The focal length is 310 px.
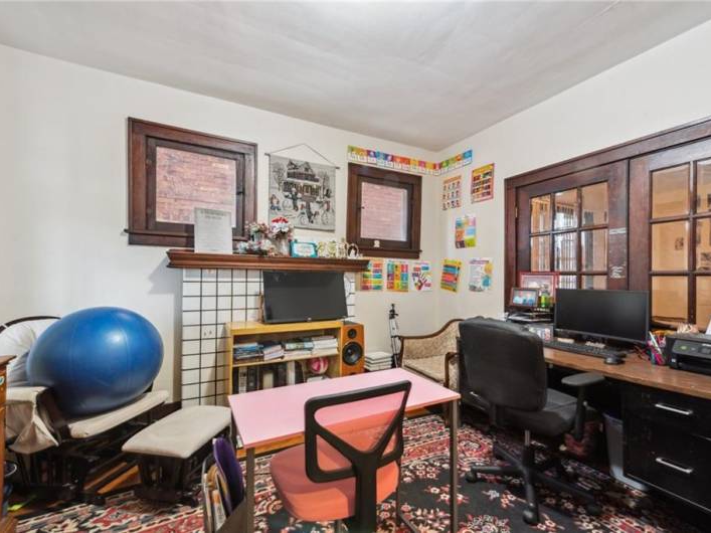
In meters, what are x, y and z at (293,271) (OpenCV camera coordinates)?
(-0.57, 0.04, 2.76)

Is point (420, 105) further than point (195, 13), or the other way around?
point (420, 105)

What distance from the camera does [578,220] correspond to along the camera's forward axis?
2.57 metres

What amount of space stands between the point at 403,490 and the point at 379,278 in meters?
2.04

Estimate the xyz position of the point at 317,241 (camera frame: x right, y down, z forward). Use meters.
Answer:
(-0.39, -0.25, 3.07)

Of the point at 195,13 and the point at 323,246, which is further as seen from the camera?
the point at 323,246

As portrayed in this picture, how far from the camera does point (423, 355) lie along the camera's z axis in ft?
10.8

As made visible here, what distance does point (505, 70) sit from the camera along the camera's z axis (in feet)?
7.60

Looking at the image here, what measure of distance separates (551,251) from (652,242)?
67cm

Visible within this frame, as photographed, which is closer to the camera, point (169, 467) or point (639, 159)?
point (169, 467)

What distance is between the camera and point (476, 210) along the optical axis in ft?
11.1

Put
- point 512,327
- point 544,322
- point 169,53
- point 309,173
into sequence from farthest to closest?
1. point 309,173
2. point 544,322
3. point 169,53
4. point 512,327

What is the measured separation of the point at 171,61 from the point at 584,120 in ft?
10.5

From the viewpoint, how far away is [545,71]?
2.34 meters

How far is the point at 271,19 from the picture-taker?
1.82 meters

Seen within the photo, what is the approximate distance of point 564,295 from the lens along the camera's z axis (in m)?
2.40

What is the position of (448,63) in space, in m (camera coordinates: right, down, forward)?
(0.66, -1.47, 2.23)

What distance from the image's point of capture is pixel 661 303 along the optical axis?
212 cm

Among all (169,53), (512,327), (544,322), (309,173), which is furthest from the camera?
(309,173)

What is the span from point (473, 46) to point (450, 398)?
2.20 m

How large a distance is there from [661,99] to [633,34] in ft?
1.50

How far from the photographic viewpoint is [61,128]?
2.22 m

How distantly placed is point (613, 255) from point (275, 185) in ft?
9.39
